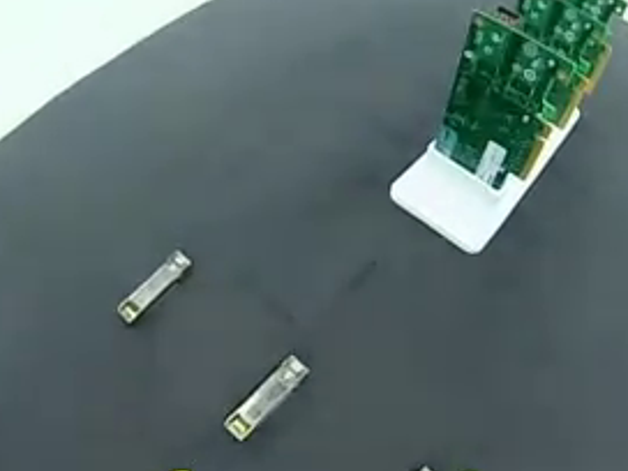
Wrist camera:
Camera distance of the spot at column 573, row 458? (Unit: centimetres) 24.8 cm
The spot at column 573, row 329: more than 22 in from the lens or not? No
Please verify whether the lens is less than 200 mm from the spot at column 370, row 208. No
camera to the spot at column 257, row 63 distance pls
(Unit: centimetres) 44.6 cm
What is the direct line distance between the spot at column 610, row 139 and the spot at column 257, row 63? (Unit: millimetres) 354 mm
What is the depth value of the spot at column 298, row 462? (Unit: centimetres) 24.9 cm
